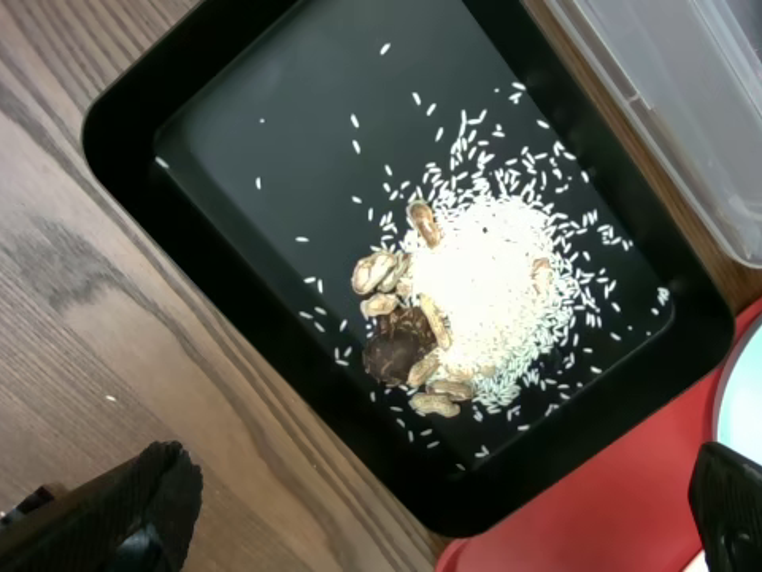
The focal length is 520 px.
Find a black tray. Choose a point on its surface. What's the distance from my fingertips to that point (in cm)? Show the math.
Where the fingertips would meet: pixel (440, 470), depth ~ 9.5 cm
Black tray: pixel (238, 97), depth ~ 25.0 cm
Ahead = object depth - fingertip depth = 25.0 - 9.5 = 15.5 cm
Right of the fingertips ~ -10.0 cm
Down from the fingertips ~ -12.7 cm
Straight-line distance = sqrt(ahead**2 + right**2 + down**2) = sqrt(15.5**2 + (-10.0)**2 + (-12.7)**2) = 22.4 cm
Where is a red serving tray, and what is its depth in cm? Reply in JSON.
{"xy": [608, 521], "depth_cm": 31.2}
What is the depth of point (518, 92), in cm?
25.4
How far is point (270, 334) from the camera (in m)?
0.261
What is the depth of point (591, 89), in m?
0.252
